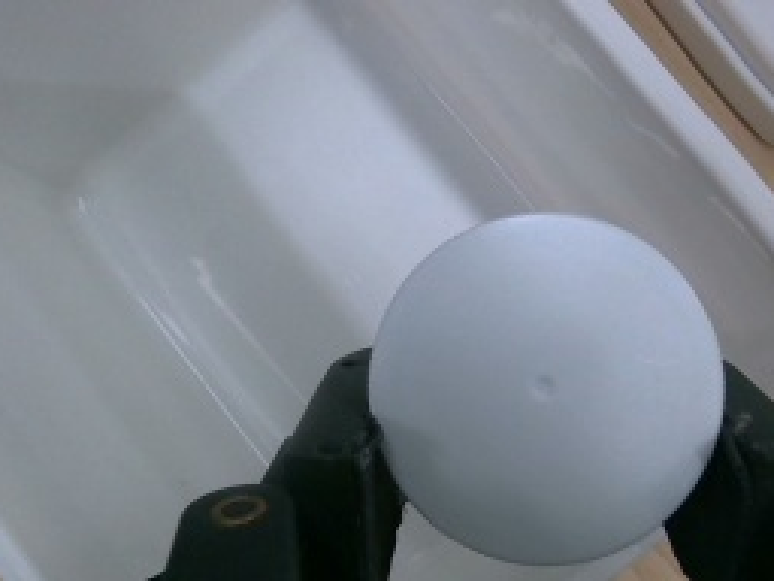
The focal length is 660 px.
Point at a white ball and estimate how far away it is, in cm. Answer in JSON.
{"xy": [548, 373], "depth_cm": 8.1}
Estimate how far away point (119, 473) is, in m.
0.196
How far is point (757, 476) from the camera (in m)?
0.073
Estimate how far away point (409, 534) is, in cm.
25.8
